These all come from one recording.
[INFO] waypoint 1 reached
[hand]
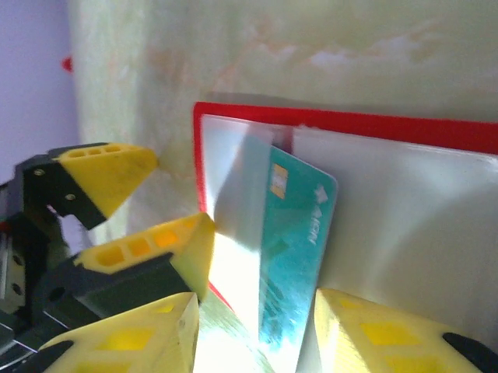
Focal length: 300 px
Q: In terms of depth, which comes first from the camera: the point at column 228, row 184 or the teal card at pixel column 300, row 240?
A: teal card at pixel column 300, row 240
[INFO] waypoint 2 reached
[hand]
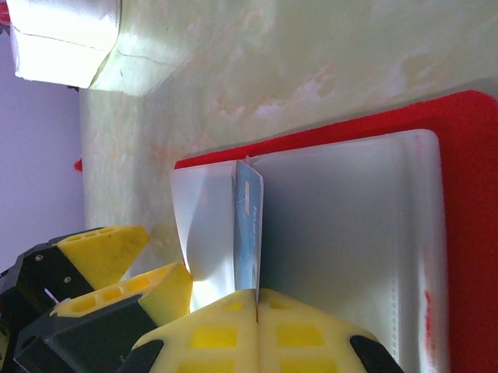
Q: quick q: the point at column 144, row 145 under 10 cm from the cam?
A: No
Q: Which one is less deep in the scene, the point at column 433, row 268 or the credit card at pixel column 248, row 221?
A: point at column 433, row 268
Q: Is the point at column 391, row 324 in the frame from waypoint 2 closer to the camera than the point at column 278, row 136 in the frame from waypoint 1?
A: Yes
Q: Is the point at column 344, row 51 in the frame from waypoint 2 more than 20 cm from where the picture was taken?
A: No
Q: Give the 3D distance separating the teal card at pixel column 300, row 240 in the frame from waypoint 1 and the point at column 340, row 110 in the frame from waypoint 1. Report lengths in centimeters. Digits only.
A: 5
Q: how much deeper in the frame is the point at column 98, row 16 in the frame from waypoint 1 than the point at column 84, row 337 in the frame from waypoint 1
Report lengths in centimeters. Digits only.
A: 26
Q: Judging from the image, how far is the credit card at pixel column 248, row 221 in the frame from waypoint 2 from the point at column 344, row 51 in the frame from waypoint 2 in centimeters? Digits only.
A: 7
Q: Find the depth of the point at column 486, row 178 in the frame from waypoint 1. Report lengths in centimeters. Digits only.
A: 7
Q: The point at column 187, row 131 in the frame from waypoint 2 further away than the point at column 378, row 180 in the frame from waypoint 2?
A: Yes
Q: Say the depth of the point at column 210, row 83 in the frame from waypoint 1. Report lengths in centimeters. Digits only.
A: 16
